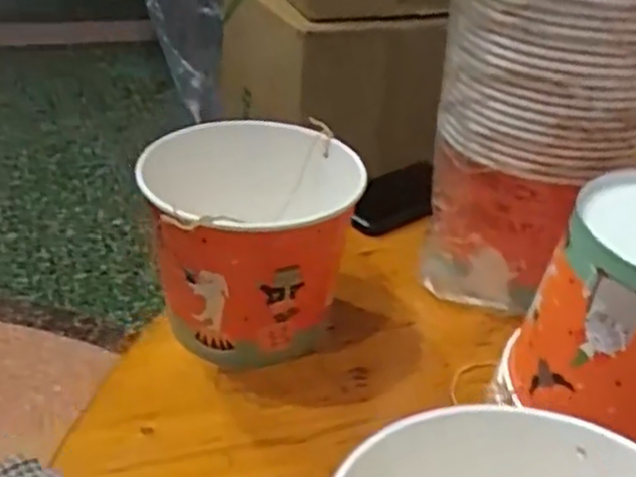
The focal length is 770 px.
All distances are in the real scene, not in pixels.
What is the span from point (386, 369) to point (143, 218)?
1578 mm

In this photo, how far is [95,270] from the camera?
1884 mm

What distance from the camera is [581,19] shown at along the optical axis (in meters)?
0.525

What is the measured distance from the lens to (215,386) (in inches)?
21.34

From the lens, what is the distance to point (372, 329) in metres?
0.624

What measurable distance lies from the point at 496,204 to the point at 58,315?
4.419 feet

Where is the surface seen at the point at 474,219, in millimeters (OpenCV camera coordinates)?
(128, -15, 634)

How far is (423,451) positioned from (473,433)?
1.01 inches

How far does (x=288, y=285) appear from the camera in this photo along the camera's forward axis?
533 mm

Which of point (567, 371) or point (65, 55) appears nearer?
point (567, 371)

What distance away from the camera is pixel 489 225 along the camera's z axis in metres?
0.628

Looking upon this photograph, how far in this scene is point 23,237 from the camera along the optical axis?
1.984 metres

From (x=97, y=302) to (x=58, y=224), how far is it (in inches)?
16.78

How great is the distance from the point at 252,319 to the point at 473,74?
0.798 feet

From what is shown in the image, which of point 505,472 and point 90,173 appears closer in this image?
point 505,472

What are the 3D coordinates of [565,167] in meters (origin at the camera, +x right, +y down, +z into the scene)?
(0.186, -0.053, 0.583)

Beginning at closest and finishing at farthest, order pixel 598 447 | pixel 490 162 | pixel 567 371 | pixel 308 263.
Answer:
pixel 598 447 → pixel 567 371 → pixel 308 263 → pixel 490 162

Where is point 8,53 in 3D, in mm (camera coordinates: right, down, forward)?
(-1014, -605, 2505)

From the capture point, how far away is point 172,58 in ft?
8.226

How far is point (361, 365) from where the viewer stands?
0.586m

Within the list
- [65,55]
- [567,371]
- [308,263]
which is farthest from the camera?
[65,55]

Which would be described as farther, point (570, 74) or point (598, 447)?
point (570, 74)

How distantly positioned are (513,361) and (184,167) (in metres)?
0.284
